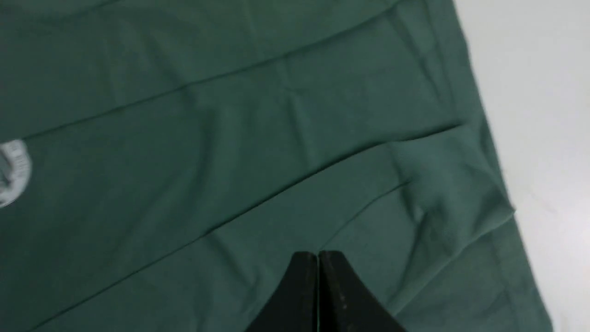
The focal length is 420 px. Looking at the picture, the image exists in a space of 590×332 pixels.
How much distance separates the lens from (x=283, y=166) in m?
0.349

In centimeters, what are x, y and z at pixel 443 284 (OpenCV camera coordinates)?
(10.7, 8.5, 32.1)

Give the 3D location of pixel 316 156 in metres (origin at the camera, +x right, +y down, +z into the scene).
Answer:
(0.011, -0.015, 0.345)

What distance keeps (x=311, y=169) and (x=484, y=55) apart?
0.164 m

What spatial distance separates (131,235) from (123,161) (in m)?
0.066

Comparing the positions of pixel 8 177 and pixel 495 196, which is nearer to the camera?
pixel 495 196

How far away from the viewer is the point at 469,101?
0.329 metres

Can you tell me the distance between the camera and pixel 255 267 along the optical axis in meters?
0.345

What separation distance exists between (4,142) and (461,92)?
41.1 centimetres

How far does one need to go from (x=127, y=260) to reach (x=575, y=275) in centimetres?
35.5

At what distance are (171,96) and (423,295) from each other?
0.269 metres

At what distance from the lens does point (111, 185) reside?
37.1 cm

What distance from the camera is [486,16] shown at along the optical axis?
33.3 centimetres

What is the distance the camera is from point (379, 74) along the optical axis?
0.342m

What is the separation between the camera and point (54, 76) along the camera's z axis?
1.265 ft

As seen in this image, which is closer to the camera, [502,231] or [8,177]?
[502,231]

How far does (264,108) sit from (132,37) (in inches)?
5.51

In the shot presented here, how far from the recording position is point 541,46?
32.5 centimetres

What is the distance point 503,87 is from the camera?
32.7 centimetres

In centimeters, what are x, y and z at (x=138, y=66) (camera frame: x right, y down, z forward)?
(-14.7, -9.6, 37.4)
